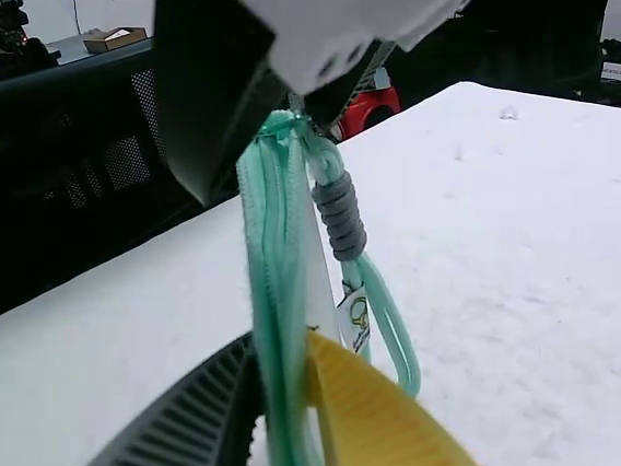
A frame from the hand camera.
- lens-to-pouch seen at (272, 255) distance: 6 inches.
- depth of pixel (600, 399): 12 inches.
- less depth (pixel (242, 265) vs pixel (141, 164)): Pixel (242, 265).
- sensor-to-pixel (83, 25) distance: 83 inches.
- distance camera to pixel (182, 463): 3 inches.
